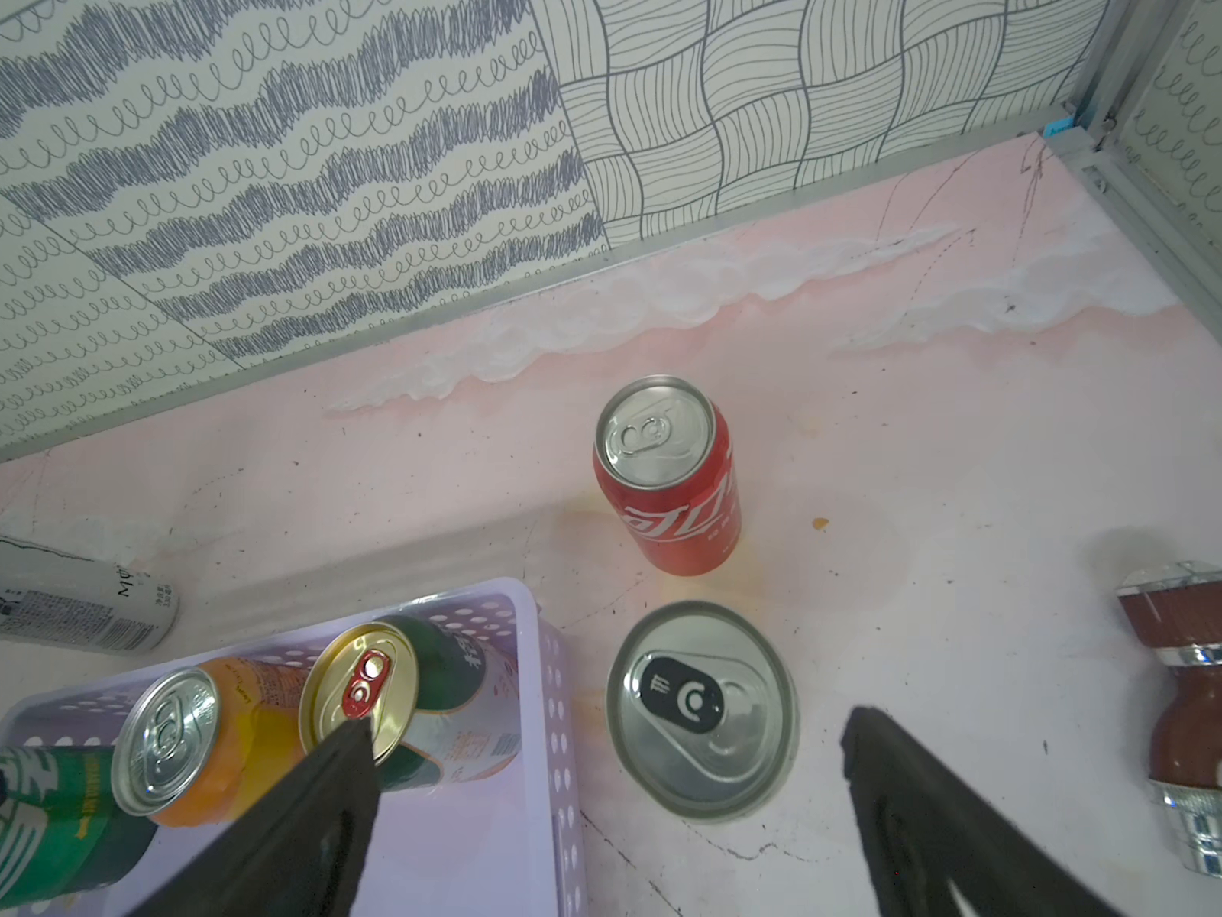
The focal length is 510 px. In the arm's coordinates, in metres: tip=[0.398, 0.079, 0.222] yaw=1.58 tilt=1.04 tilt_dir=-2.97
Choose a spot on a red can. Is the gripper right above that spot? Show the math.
Red can: pixel (661, 447)
Spot straight below the gripper: (667, 759)
Gap right in the image: about 0.000 m
Gap up in the image: about 0.112 m
Image right, in the arm's axes = (cos(yaw), sin(yaw)) = (cos(1.58), sin(1.58)) = (-0.009, 1.000)
Image up, in the arm's axes = (-sin(yaw), cos(yaw)) = (-1.000, -0.009)
Move = gap right * image right + gap up * image up = 0.000 * (-0.009, 1.000) + 0.112 * (-1.000, -0.009) = (-0.112, -0.001) m
Target = tip + move = (0.398, 0.079) + (-0.112, -0.001) = (0.286, 0.078) m
Distance to move = sqrt((-0.112)^2 + (-0.001)^2) = 0.112 m
Lined up (within 0.02 m)? 0.112 >= 0.02, so no
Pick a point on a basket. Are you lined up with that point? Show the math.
Basket: pixel (478, 842)
Spot straight below the gripper: (667, 759)
Gap right in the image: about -0.128 m
Gap up in the image: about -0.030 m
Image right, in the arm's axes = (cos(yaw), sin(yaw)) = (cos(1.58), sin(1.58)) = (-0.009, 1.000)
Image up, in the arm's axes = (-sin(yaw), cos(yaw)) = (-1.000, -0.009)
Move = gap right * image right + gap up * image up = -0.128 * (-0.009, 1.000) + (-0.030) * (-1.000, -0.009) = (0.031, -0.128) m
Target = tip + move = (0.398, 0.079) + (0.031, -0.128) = (0.429, -0.049) m
Distance to move = sqrt(0.031^2 + (-0.128)^2) = 0.132 m
Lined up (within 0.02 m)? 0.132 >= 0.02, so no
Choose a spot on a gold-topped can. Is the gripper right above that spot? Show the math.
Gold-topped can: pixel (402, 673)
Spot straight below the gripper: (667, 759)
Gap right in the image: about -0.111 m
Gap up in the image: about 0.030 m
Image right, in the arm's axes = (cos(yaw), sin(yaw)) = (cos(1.58), sin(1.58)) = (-0.009, 1.000)
Image up, in the arm's axes = (-sin(yaw), cos(yaw)) = (-1.000, -0.009)
Move = gap right * image right + gap up * image up = -0.111 * (-0.009, 1.000) + 0.030 * (-1.000, -0.009) = (-0.029, -0.111) m
Target = tip + move = (0.398, 0.079) + (-0.029, -0.111) = (0.369, -0.032) m
Distance to move = sqrt((-0.029)^2 + (-0.111)^2) = 0.115 m
Lined up (within 0.02 m)? 0.115 >= 0.02, so no
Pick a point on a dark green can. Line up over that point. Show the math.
Dark green can: pixel (56, 842)
Spot straight below the gripper: (667, 759)
Gap right in the image: about -0.326 m
Gap up in the image: about -0.030 m
Image right, in the arm's axes = (cos(yaw), sin(yaw)) = (cos(1.58), sin(1.58)) = (-0.009, 1.000)
Image up, in the arm's axes = (-sin(yaw), cos(yaw)) = (-1.000, -0.009)
Move = gap right * image right + gap up * image up = -0.326 * (-0.009, 1.000) + (-0.030) * (-1.000, -0.009) = (0.033, -0.326) m
Target = tip + move = (0.398, 0.079) + (0.033, -0.326) = (0.431, -0.247) m
Distance to move = sqrt(0.033^2 + (-0.326)^2) = 0.328 m
Lined up before moving (within 0.02 m)? 0.328 >= 0.02, so no
